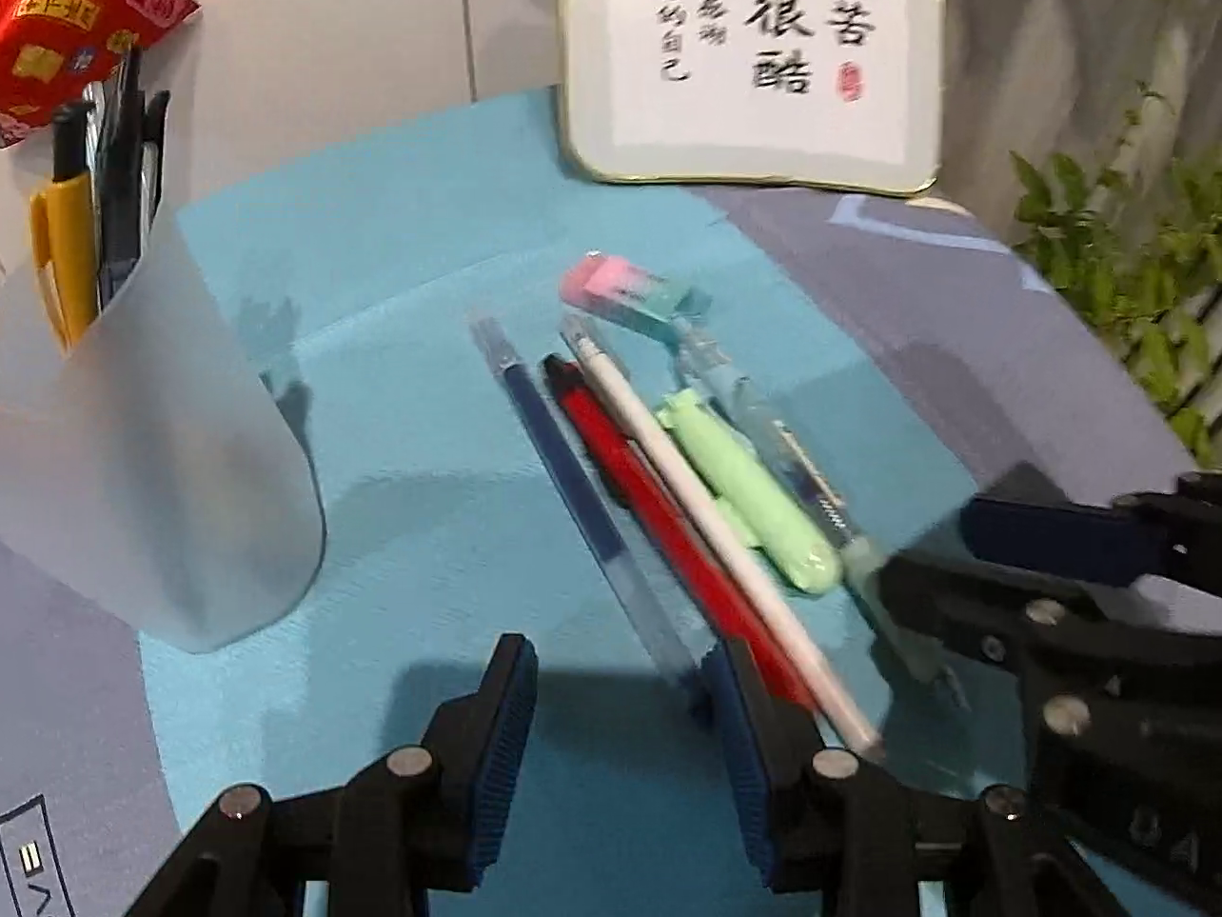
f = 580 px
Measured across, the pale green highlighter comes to 0.6 inches.
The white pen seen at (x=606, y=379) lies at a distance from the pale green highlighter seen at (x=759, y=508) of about 2.2 inches.
